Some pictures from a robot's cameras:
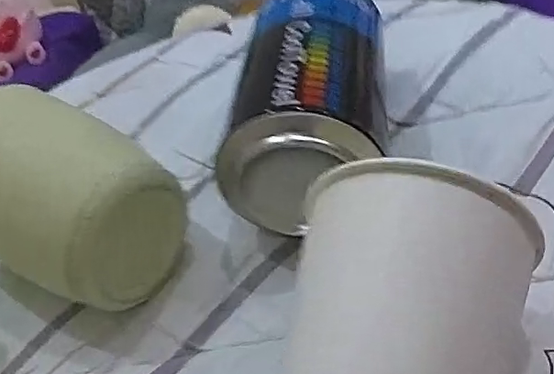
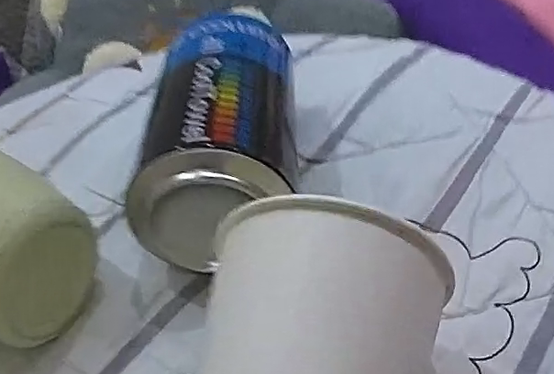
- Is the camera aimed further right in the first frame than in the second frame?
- no
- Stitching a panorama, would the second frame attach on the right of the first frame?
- yes
